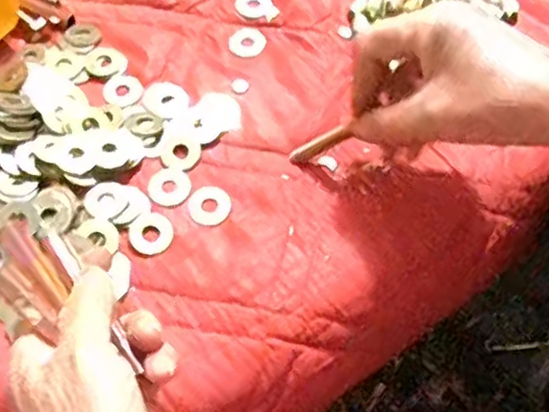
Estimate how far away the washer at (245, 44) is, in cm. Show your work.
Endpoints: (227, 42), (266, 42)
Physical size ≈ 2.7 cm
Size in pixels = 266 - 227 = 39 px
Focal length ≈ 690 px
Depth = focal length · physical size / size in pixels = 690 · 2.7 / 39 = 47.8 cm
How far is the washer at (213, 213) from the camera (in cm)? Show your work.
Endpoints: (187, 206), (231, 206)
Physical size ≈ 2.6 cm
Size in pixels = 231 - 187 = 44 px
Depth = focal length · physical size / size in pixels = 690 · 2.6 / 44 = 40.8 cm
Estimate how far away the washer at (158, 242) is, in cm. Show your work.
Endpoints: (128, 234), (173, 234)
Physical size ≈ 2.6 cm
Size in pixels = 173 - 128 = 45 px
Depth = focal length · physical size / size in pixels = 690 · 2.6 / 45 = 39.9 cm
